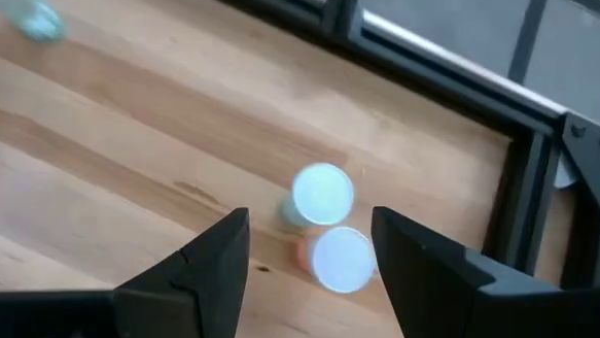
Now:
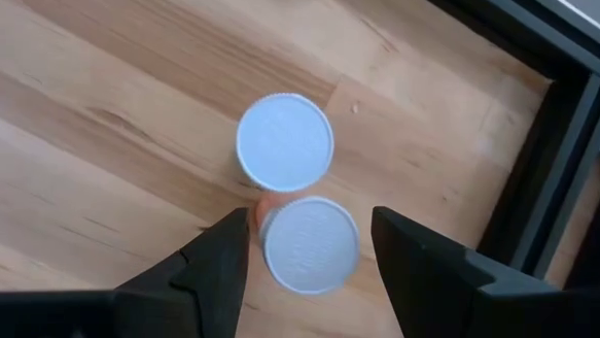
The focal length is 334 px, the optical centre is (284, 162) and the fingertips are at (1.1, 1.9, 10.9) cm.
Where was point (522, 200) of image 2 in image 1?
[502, 229]
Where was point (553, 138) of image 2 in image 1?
[517, 180]
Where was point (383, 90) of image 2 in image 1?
[384, 155]
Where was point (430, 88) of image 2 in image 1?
[419, 150]
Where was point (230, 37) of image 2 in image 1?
[269, 127]
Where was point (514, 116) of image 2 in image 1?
[486, 167]
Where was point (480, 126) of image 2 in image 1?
[461, 176]
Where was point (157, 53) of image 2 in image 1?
[221, 141]
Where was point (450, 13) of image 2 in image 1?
[425, 95]
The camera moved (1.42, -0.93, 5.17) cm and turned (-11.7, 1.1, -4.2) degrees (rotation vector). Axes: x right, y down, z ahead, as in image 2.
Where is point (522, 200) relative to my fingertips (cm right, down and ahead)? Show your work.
Same point in image 1: (502, 229)
Lens distortion: small
Without the rotation = (502, 229) rotated by (11.7, -1.1, 4.2) degrees = (485, 174)
Shift in x = 485 − 522 = -37 px
Pixels from centre = 485 − 284 = 201 px
Depth = (focal length × move right − pixels from centre × move ahead) / shift = (334 × 1.42 − 201 × 5.17) / (-37) = (474.28 − 1039.17) / (-37) = -564.89 / (-37) = 15.3 cm
Right of the camera = (x − centre x) × depth / focal length = (522 − 284) × 15.3 / 334 = 10.9 cm
Down from the camera = (y − centre y) × depth / focal length = (200 − 162) × 15.3 / 334 = 1.7 cm
From the fingertips = (right, down, depth) − fingertips = (10.9, 1.7, 15.3) − (1.1, 1.9, 10.9) = (9.8, -0.2, 4.4) cm
Between the fingers? no
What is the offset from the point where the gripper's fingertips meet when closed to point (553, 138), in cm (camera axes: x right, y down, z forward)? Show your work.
Same point in image 1: (517, 180)
Lens distortion: small
Without the rotation = (517, 180) rotated by (11.7, -1.1, 4.2) degrees = (509, 128)
Shift in x = 509 − 553 = -44 px
Pixels from centre = 509 − 284 = 225 px
Depth = (focal length × move right − pixels from centre × move ahead) / shift = (334 × 1.42 − 225 × 5.17) / (-44) = (474.28 − 1163.25) / (-44) = -688.97 / (-44) = 15.7 cm
Right of the camera = (x − centre x) × depth / focal length = (553 − 284) × 15.7 / 334 = 12.6 cm
Down from the camera = (y − centre y) × depth / focal length = (138 − 162) × 15.7 / 334 = -1.1 cm
From the fingertips = (right, down, depth) − fingertips = (12.6, -1.1, 15.7) − (1.1, 1.9, 10.9) = (11.5, -3.0, 4.8) cm
Between the fingers? no
